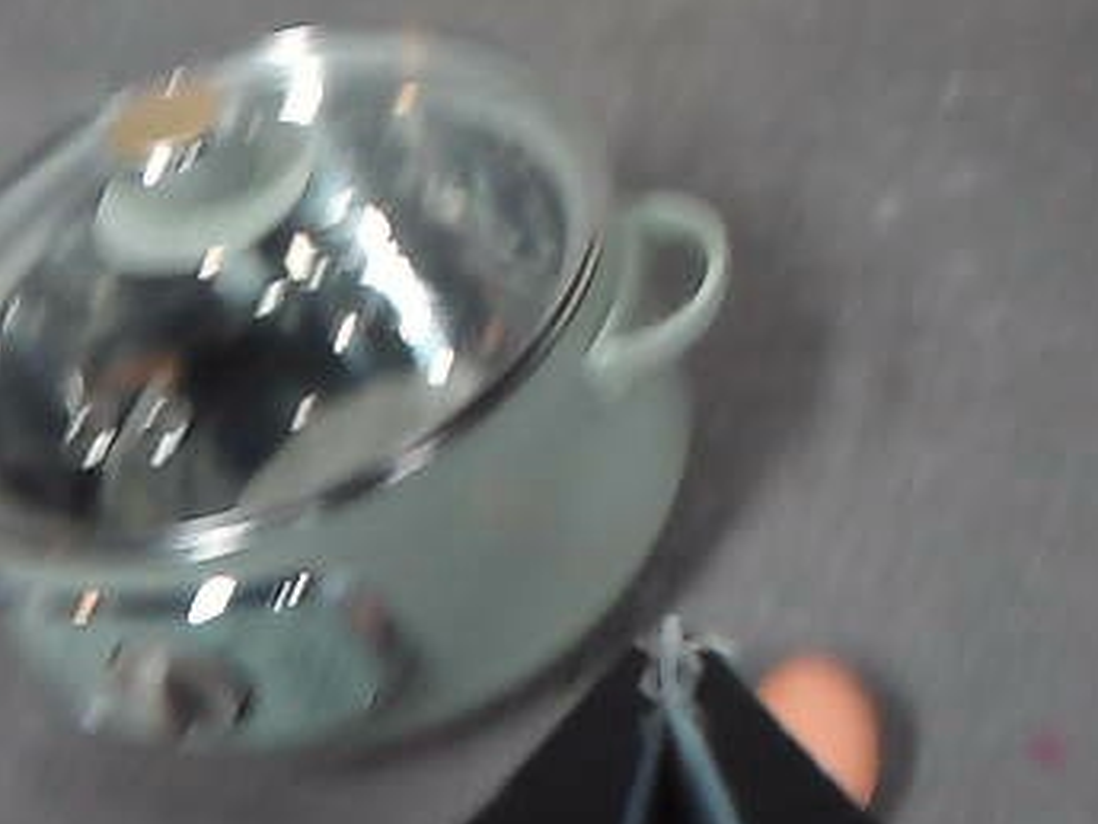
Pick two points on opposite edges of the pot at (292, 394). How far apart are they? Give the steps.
Actual size ≈ 21.5 cm
Edge pixels: (169, 73), (509, 684)
Size in pixels = sqrt((509 - 169)^2 + (684 - 73)^2) = 699 px
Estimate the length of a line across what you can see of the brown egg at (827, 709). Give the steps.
Actual size ≈ 4.2 cm
Edge pixels: (785, 662), (879, 766)
Size in pixels = sqrt((879 - 785)^2 + (766 - 662)^2) = 140 px
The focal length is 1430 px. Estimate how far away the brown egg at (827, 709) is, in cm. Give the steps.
Distance = focal length * actual size / size in pixels = 1430 * 4.2 / 140 = 42.9 cm
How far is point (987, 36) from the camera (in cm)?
68.4
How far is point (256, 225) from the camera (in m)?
0.428
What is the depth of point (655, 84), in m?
0.714
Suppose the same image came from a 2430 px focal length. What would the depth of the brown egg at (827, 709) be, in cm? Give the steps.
Distance = focal length * actual size / size in pixels = 2430 * 4.2 / 140 = 72.9 cm
